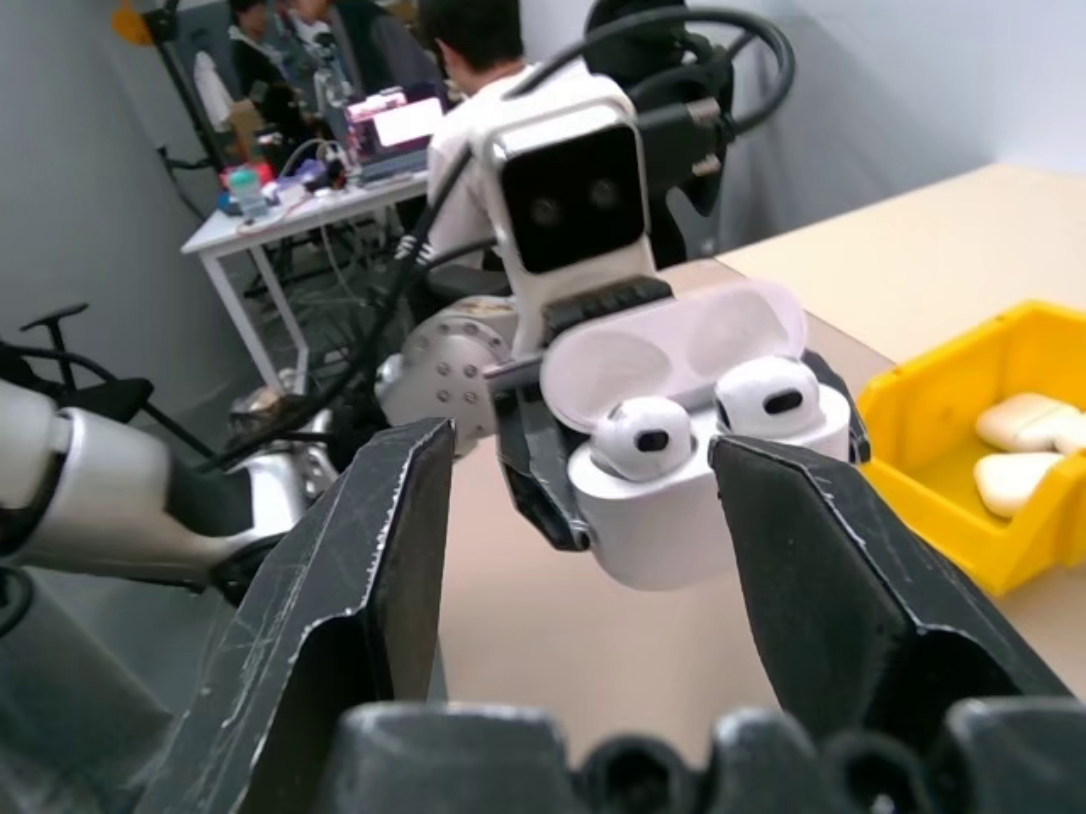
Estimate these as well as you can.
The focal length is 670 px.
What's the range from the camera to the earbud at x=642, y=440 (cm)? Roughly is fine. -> 13 cm
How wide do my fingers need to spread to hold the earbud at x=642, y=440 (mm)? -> 20 mm
